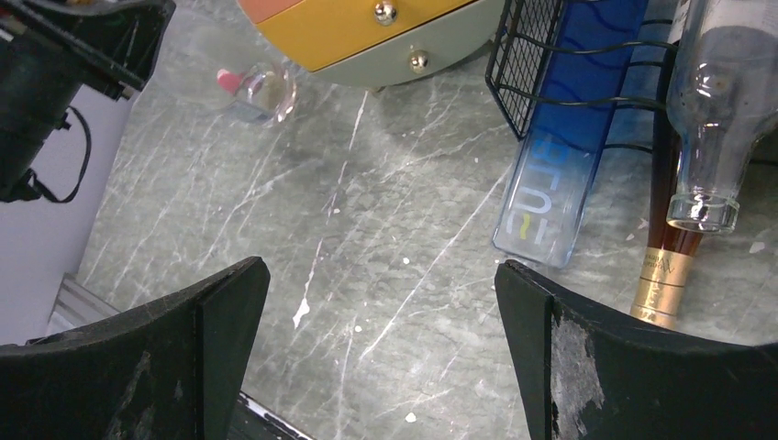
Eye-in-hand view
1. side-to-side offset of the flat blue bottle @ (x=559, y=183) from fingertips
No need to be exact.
Right by 13 centimeters
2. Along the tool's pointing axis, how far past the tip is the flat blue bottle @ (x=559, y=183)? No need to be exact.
Around 14 centimeters
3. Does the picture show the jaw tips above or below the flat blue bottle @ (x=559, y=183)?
Below
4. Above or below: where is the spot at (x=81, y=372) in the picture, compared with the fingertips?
Below
